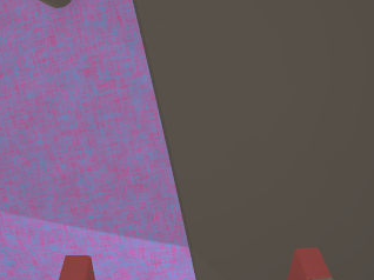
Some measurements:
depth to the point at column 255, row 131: 24.0 cm.
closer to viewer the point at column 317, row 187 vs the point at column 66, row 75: The point at column 317, row 187.
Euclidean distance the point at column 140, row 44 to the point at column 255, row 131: 86.1 cm.
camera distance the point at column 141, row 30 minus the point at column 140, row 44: -81.8 cm.
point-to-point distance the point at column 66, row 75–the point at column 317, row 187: 92.7 cm.
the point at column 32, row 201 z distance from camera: 110.6 cm.
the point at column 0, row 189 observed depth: 109.0 cm.
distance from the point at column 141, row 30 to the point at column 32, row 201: 102.3 cm.
